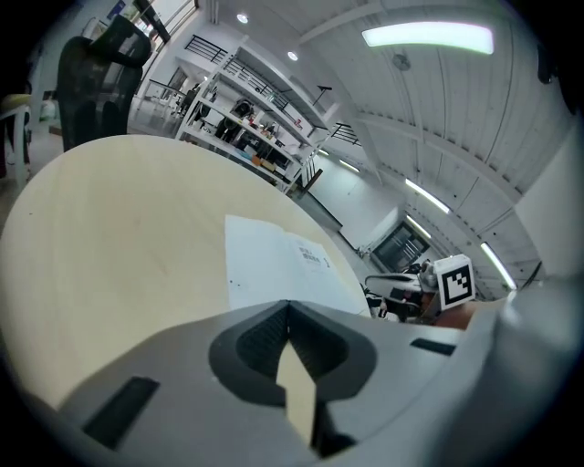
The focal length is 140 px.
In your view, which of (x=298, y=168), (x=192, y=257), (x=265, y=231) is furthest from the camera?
(x=298, y=168)

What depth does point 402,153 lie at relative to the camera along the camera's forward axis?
2.410 meters

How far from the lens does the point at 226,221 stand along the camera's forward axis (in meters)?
0.278

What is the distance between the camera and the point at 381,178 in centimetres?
414.3

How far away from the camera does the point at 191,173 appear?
0.321m

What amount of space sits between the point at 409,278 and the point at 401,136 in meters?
3.357

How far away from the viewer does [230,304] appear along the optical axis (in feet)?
0.518

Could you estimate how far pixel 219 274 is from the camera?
7.12 inches

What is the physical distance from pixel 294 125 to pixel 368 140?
2.484 m

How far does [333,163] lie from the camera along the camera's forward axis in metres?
5.466

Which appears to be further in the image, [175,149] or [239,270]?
[175,149]

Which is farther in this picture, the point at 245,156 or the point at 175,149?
the point at 245,156

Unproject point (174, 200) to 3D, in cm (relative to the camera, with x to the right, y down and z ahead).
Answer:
(-22.3, -6.5, 21.8)

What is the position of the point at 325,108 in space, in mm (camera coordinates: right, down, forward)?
(1500, -5359, 4555)

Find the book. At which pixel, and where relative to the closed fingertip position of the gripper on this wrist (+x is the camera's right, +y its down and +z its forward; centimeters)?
(273, 265), offset (-4.1, 0.9, 15.5)

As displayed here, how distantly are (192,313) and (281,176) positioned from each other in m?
2.456

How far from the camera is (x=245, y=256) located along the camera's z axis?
238 mm

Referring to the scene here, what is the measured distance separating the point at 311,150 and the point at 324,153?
162.05 inches
